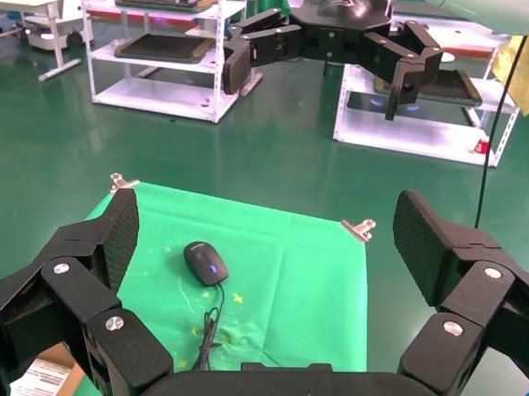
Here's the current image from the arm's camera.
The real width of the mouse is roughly 5.4 centimeters.
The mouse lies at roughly 72.1 centimeters from the camera.
